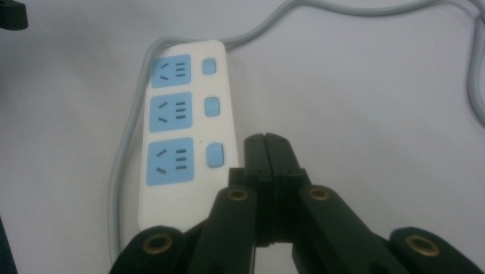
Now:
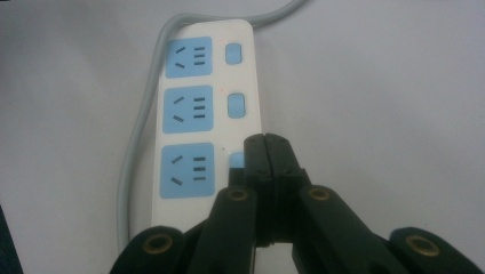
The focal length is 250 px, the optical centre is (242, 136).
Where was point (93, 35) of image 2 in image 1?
[88, 61]
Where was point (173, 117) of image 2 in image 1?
[158, 118]
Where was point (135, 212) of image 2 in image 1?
[124, 207]
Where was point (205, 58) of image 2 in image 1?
[185, 71]
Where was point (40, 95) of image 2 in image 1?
[39, 112]
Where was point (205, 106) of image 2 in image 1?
[185, 108]
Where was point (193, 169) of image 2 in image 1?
[176, 160]
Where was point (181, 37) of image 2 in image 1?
[164, 55]
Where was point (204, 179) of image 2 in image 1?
[185, 168]
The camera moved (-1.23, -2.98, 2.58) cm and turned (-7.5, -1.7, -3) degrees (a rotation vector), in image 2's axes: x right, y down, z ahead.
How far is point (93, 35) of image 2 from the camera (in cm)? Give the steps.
Same point in image 1: (88, 61)
Lens distortion: small
Corrected for the turn = (88, 61) rotated by (7.5, 1.7, 3) degrees = (96, 17)
Shift in y = 17 - 35 = -18 px
Pixels from centre = 17 - 136 = -119 px
Depth = (focal length * move down - pixels from centre * move ahead) / shift = (250 * (-2.98) - (-119) * 2.58) / (-18) = (-745 - (-307.02)) / (-18) = -437.98 / (-18) = 24.3 cm
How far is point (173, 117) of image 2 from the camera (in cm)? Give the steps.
Same point in image 1: (158, 118)
Lens distortion: small
Corrected for the turn = (158, 118) rotated by (7.5, 1.7, 3) degrees = (167, 81)
Shift in y = 81 - 117 = -36 px
Pixels from centre = 81 - 136 = -55 px
Depth = (focal length * move down - pixels from centre * move ahead) / shift = (250 * (-2.98) - (-55) * 2.58) / (-36) = (-745 - (-141.9)) / (-36) = -603.1 / (-36) = 16.8 cm
